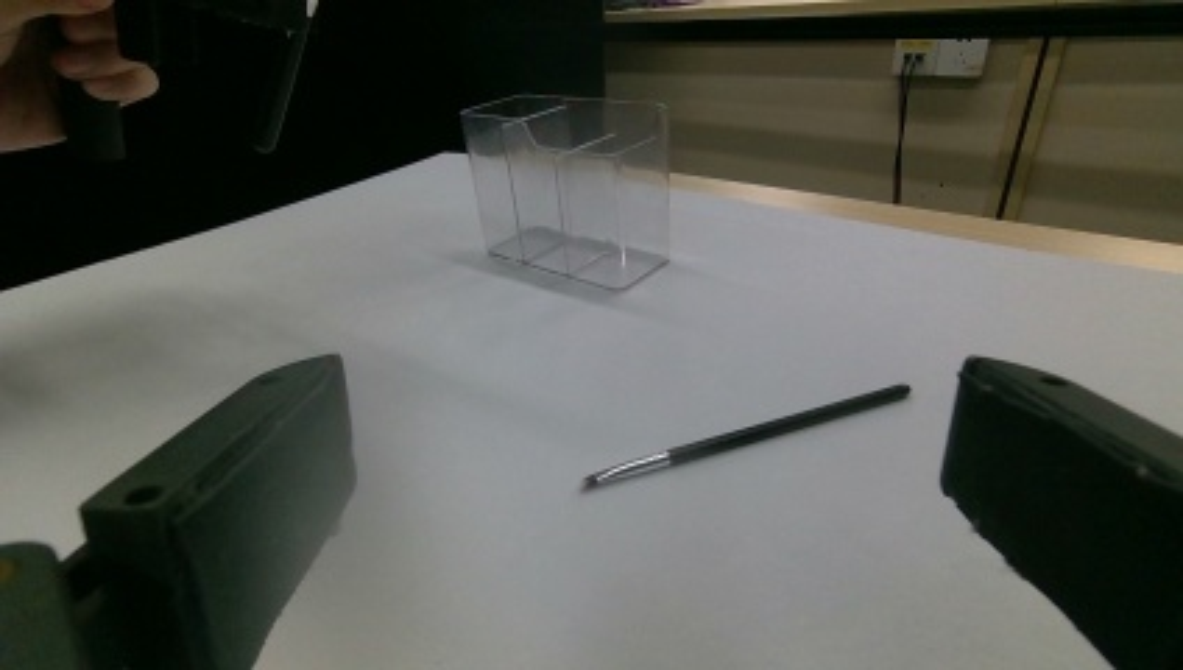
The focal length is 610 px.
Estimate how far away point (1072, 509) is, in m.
0.067
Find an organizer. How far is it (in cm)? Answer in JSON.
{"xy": [567, 154], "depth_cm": 34.4}
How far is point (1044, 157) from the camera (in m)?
1.245
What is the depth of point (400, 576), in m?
0.210
